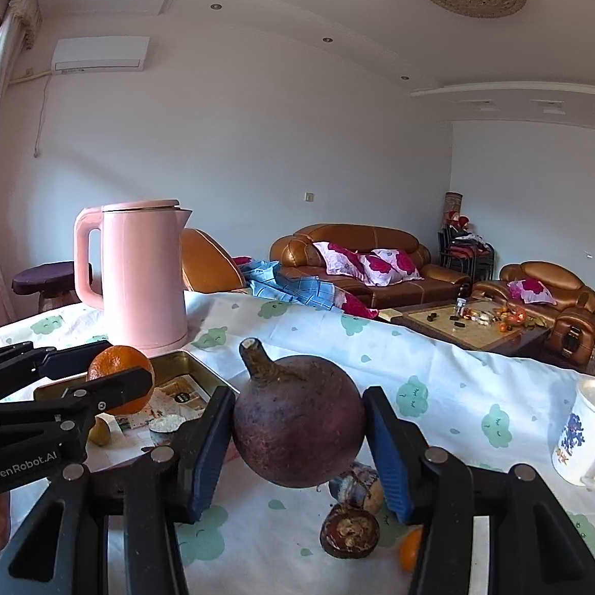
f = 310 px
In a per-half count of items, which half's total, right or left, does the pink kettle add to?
left
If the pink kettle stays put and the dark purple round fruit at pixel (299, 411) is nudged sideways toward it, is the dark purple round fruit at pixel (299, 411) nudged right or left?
left
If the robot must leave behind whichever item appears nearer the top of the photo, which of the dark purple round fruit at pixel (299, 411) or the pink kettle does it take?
the dark purple round fruit
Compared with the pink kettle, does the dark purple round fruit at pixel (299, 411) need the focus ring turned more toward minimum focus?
yes
